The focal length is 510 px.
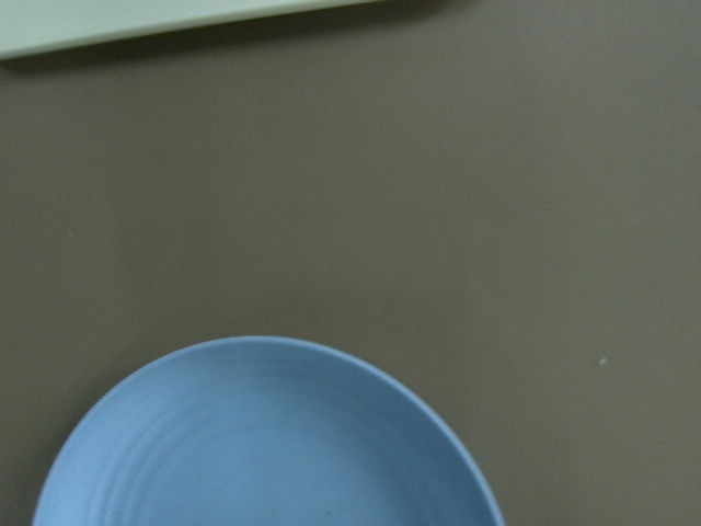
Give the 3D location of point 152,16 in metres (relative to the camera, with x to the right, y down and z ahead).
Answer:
(-0.106, -0.131, 0.270)

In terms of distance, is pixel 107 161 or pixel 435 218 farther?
pixel 107 161

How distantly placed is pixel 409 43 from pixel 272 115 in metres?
0.079

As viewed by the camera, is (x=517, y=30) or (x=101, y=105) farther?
(x=101, y=105)

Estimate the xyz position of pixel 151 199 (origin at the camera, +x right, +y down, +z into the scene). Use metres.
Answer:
(-0.108, -0.033, 0.274)

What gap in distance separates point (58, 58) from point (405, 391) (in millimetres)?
263

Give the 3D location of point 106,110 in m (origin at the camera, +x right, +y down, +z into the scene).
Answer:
(-0.136, -0.084, 0.280)

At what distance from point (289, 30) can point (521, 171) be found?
14.0 centimetres

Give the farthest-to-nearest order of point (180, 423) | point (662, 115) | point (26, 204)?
point (26, 204) → point (180, 423) → point (662, 115)

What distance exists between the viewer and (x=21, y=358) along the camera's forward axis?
0.929 ft

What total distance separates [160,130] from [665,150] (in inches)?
10.00

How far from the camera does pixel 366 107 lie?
258mm

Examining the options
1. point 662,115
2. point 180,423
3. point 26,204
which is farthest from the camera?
point 26,204

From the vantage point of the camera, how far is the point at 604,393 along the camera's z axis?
0.236 meters

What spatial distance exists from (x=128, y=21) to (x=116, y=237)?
11.6 cm

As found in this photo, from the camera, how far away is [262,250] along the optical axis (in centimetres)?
26.4

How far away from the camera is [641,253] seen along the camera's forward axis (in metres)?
0.236

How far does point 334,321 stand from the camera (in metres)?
0.257

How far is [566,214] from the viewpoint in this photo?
24.1 centimetres

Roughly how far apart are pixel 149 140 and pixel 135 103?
0.023m

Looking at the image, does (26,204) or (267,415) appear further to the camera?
(26,204)

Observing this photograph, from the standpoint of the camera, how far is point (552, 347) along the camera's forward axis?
24.0 centimetres

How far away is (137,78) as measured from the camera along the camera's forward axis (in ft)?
0.911
